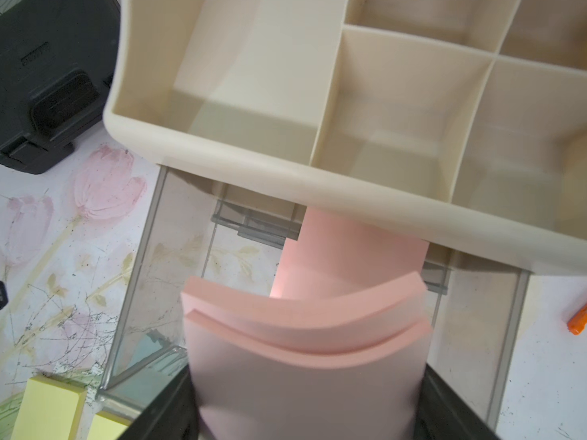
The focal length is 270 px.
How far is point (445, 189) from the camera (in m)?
0.10
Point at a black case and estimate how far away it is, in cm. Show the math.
Pixel: (34, 71)
Edges: (6, 11), (87, 129)
Span in the image = √((87 - 6)² + (129 - 11)²) = 143 px
Real span ≈ 18.7 cm
Distance = focal length × real span / span in the image = 270 × 18.7 / 143 = 35.3 cm
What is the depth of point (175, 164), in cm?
12.4
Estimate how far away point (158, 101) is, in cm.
12.8
